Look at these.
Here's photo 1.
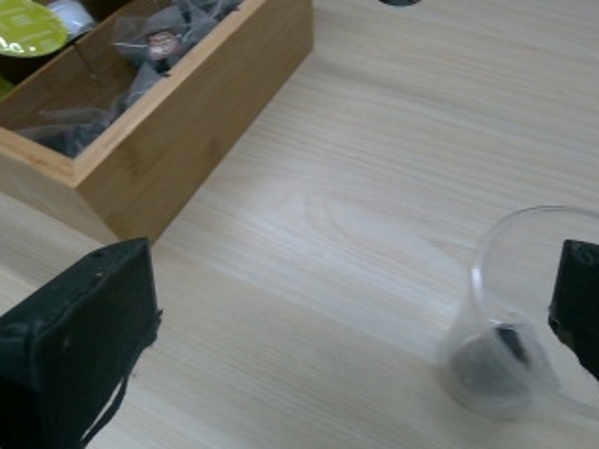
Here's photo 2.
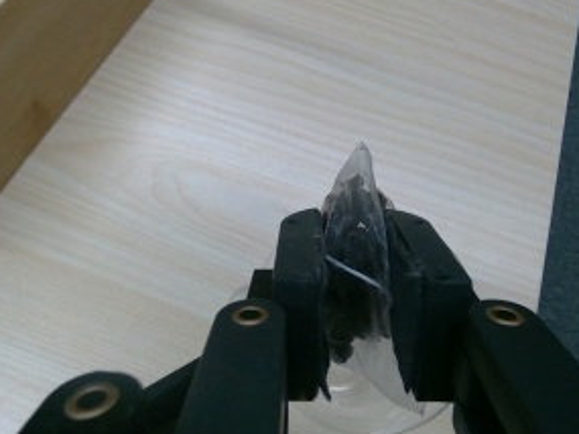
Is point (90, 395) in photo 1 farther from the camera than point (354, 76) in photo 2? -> no
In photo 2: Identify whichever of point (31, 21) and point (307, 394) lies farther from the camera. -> point (31, 21)
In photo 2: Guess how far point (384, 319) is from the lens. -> 8.8 centimetres
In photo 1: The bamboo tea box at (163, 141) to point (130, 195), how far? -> 3.5 centimetres
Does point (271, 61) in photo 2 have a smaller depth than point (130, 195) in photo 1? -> no
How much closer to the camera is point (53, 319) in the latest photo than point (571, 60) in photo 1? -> 10.0 centimetres
